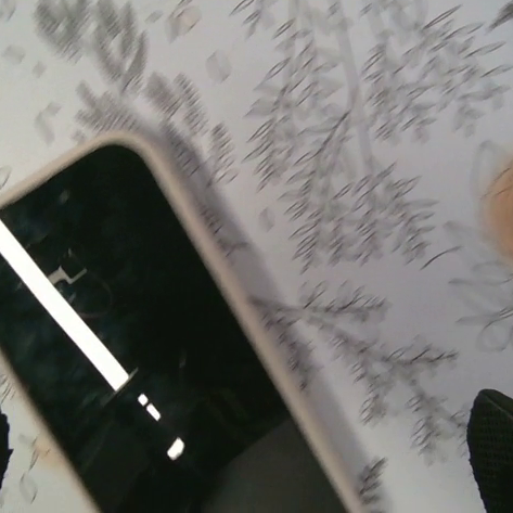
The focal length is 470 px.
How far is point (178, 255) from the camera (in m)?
0.134
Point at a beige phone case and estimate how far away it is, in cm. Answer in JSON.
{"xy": [132, 141], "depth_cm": 13.2}
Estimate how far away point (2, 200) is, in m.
0.147
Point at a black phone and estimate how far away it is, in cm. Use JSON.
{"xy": [97, 298], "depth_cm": 13.7}
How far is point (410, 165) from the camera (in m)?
0.136
